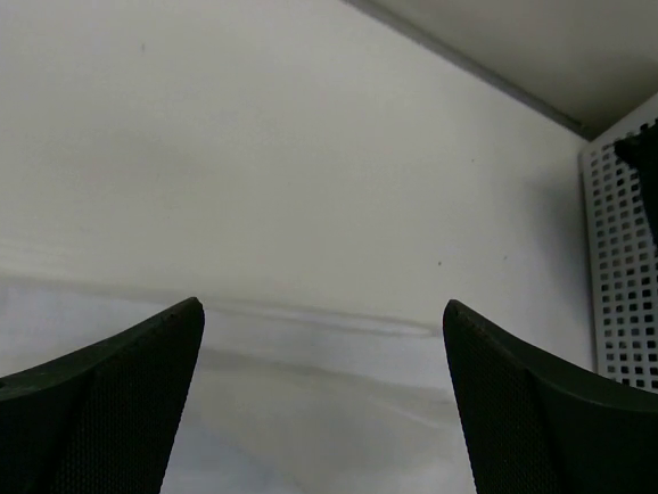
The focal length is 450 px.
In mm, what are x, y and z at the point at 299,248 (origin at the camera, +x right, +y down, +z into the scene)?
(-18, 1, 280)

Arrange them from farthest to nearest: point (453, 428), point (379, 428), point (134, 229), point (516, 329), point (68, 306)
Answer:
point (516, 329) > point (453, 428) > point (379, 428) > point (134, 229) > point (68, 306)

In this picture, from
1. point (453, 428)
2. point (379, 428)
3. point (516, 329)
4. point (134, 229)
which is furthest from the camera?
point (516, 329)

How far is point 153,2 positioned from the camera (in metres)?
0.26

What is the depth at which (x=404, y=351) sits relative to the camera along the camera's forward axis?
0.30 metres

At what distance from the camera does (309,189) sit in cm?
29.1

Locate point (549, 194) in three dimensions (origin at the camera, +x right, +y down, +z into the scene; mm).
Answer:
(213, -51, 425)

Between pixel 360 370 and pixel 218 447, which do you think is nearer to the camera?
pixel 218 447

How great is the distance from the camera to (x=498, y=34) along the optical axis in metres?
0.39

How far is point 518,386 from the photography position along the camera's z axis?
0.09 meters

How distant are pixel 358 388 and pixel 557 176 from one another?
0.31m

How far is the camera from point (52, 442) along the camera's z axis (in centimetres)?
7.3

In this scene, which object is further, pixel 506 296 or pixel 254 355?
pixel 506 296

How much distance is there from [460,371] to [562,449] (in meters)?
0.06

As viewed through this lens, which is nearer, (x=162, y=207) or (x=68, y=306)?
(x=68, y=306)

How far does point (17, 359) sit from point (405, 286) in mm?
227

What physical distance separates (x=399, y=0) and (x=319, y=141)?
0.517ft

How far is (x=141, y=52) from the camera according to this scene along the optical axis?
253mm

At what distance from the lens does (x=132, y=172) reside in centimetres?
23.8

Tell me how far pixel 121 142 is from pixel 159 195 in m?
0.03

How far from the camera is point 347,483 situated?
0.27 meters

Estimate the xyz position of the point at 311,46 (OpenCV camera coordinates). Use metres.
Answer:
(-0.012, -0.141, 0.314)

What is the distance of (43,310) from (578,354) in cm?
41.8
